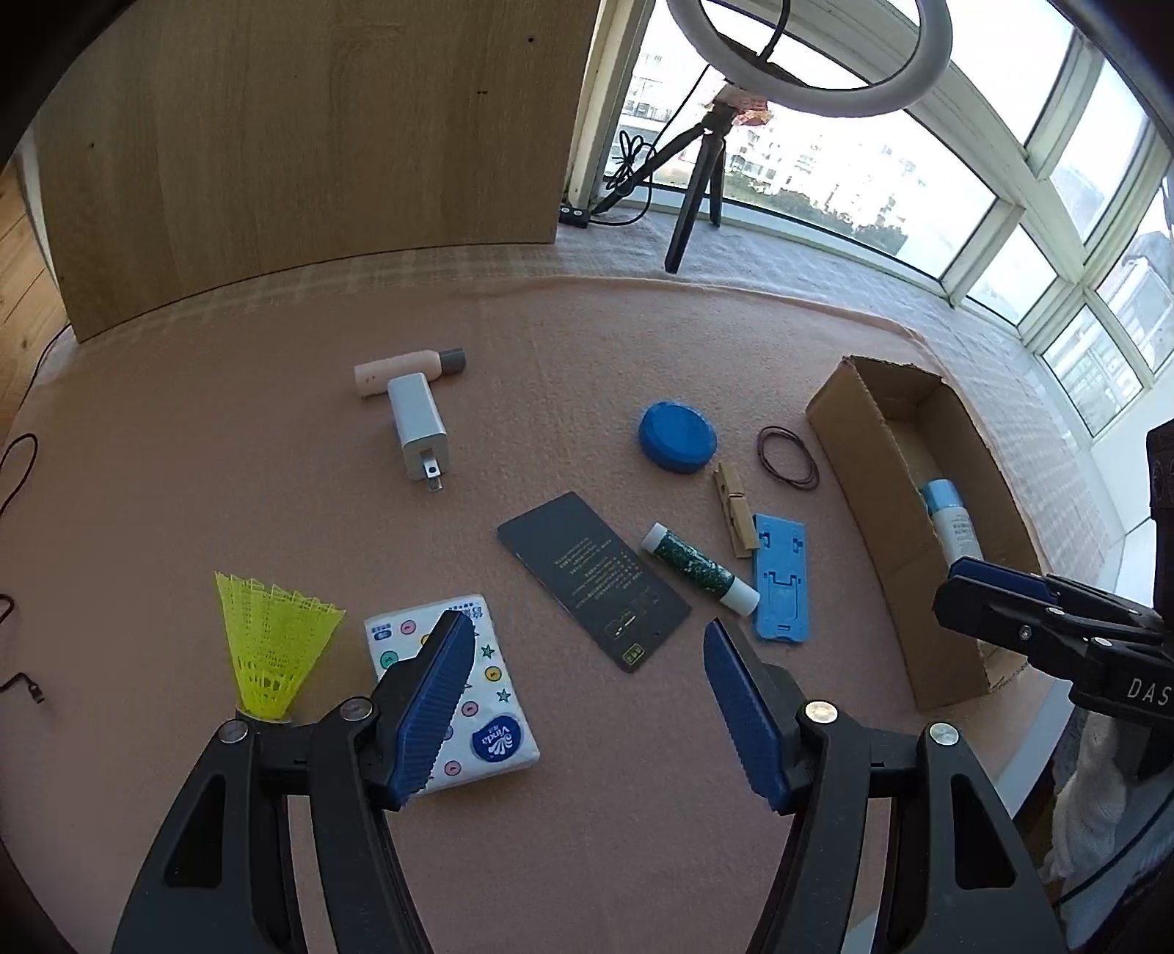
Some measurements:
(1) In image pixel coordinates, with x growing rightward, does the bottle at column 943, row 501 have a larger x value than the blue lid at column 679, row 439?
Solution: Yes
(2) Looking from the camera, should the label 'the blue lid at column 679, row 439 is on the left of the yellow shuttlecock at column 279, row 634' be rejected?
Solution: Yes
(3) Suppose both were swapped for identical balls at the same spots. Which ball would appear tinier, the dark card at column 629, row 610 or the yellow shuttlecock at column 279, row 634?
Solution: The dark card
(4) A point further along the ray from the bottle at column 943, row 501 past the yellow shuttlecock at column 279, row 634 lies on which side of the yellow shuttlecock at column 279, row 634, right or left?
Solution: Left
